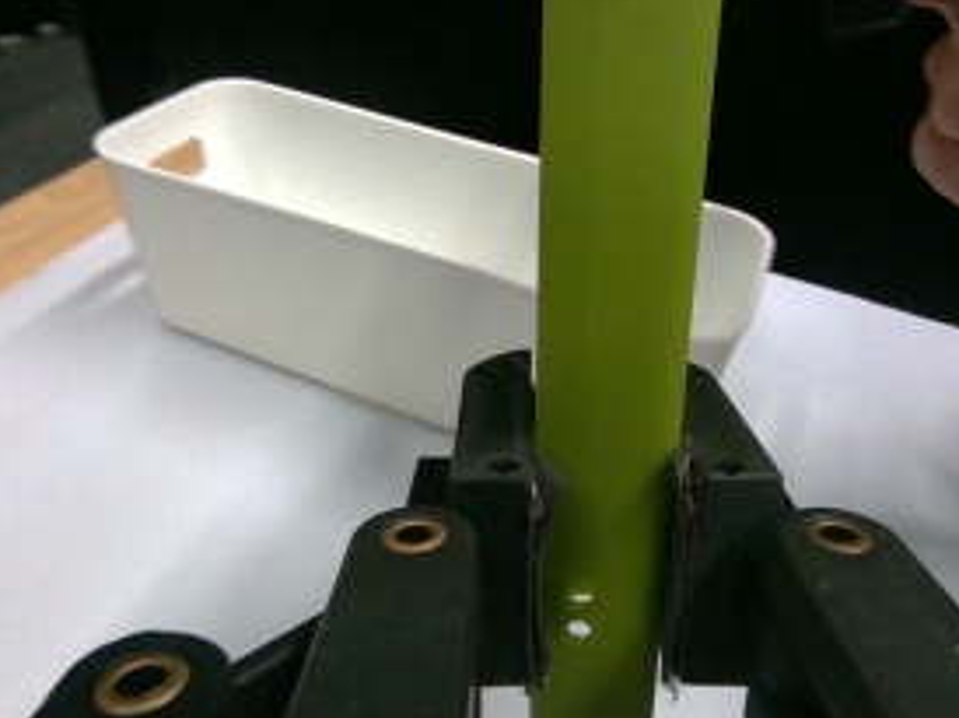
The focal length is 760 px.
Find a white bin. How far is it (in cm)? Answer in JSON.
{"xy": [306, 292], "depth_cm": 31.4}
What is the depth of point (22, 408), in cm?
33.0
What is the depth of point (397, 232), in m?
0.39
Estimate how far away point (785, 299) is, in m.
0.45
